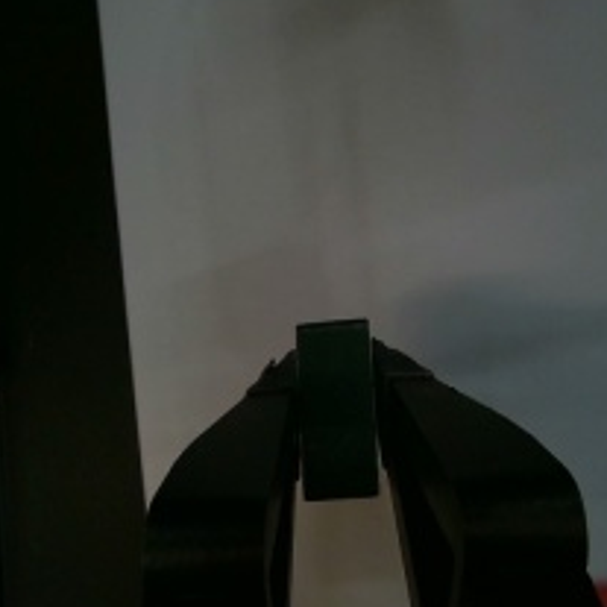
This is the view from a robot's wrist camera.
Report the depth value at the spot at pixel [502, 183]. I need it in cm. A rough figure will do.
17 cm.
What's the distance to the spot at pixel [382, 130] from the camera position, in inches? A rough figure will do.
7 in.
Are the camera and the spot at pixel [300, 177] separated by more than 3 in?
Yes.
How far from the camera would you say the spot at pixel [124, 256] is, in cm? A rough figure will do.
22 cm.
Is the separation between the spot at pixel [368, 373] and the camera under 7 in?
Yes.
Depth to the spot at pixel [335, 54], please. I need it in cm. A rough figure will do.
19 cm.
